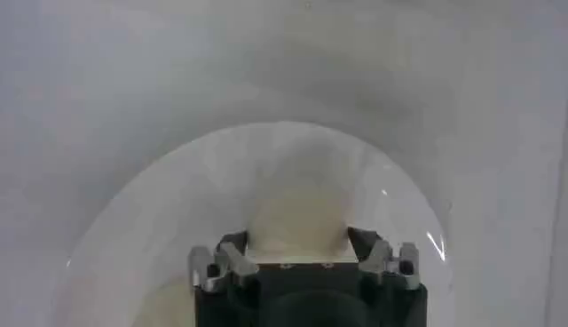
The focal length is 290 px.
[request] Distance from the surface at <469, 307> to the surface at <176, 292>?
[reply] 256 mm
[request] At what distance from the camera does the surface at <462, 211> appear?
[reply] 259 mm
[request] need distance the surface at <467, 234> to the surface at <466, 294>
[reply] 55 mm
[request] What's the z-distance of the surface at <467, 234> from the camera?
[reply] 260 mm
